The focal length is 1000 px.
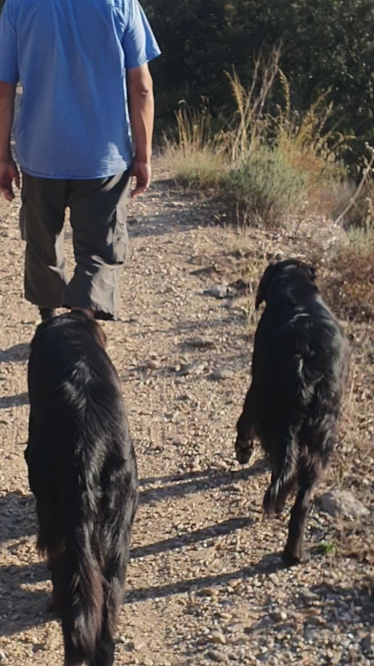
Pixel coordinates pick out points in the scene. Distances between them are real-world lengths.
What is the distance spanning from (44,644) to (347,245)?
13.9 ft

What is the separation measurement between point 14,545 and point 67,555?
1.15 metres

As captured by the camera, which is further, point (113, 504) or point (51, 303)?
point (51, 303)

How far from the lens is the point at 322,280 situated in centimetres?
649

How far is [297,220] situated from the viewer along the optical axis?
25.4ft

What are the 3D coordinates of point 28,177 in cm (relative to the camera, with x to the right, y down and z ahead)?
(-65, -63, 411)

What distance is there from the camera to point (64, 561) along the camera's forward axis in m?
2.73

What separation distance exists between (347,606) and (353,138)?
22.1 feet

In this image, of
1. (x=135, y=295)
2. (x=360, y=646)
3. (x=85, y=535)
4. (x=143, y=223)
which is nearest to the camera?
(x=85, y=535)

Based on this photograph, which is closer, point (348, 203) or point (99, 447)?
point (99, 447)

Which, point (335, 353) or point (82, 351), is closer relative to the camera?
point (82, 351)

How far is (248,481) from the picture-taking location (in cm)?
435

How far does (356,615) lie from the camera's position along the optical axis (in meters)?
3.42

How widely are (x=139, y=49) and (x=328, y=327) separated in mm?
1308

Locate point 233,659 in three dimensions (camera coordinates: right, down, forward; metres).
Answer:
(0.16, 1.07, 3.22)

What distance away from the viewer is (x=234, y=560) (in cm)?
377

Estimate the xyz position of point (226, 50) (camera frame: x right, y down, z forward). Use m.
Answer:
(0.48, -3.42, 12.53)

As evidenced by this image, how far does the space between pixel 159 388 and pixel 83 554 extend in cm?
251

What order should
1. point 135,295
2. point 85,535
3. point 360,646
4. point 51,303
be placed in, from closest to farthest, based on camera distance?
1. point 85,535
2. point 360,646
3. point 51,303
4. point 135,295

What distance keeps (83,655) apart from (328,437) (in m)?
1.39

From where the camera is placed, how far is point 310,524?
13.0ft

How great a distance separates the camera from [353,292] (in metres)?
6.26

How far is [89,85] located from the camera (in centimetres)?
392
